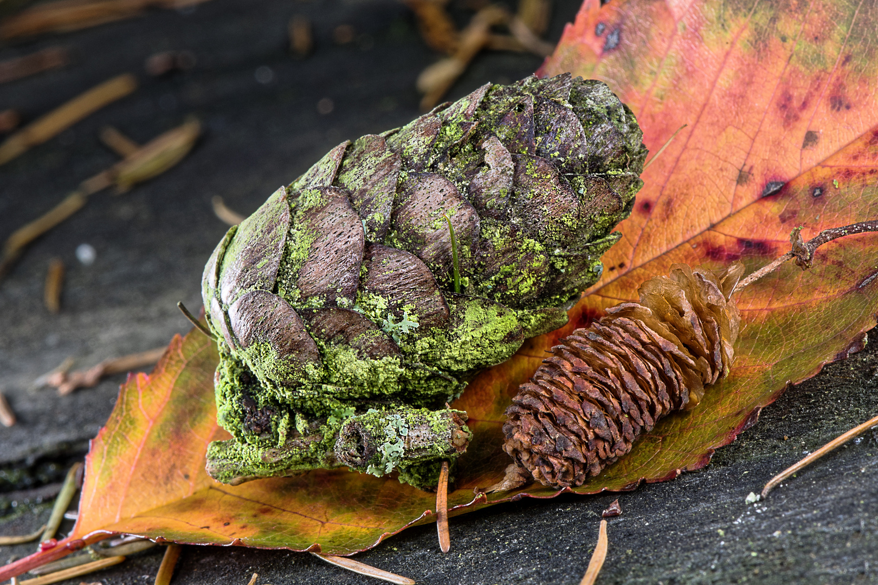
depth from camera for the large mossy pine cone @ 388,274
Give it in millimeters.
About 56mm
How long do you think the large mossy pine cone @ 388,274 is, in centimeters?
About 3.3cm
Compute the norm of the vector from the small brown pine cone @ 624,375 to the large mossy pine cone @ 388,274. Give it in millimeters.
About 15mm
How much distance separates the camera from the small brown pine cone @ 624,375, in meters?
About 0.056m
